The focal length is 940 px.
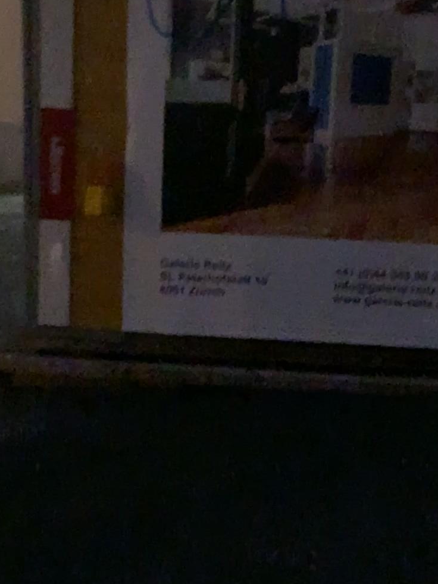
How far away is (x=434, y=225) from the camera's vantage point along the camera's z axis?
13.5 ft

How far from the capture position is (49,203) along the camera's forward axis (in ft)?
13.8

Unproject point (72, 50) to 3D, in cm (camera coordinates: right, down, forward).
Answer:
(-63, -104, 403)

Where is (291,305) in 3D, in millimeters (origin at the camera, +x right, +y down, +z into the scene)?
(322, 61, 4242)

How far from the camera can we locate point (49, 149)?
164 inches

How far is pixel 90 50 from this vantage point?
4050mm

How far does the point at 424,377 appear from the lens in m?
4.22

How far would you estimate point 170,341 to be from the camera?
14.0 ft

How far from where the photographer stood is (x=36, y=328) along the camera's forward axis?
435 centimetres

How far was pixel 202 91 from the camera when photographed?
13.3ft

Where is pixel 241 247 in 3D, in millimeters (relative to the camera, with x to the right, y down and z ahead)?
(101, -197, 4180)

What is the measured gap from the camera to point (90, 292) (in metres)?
4.26
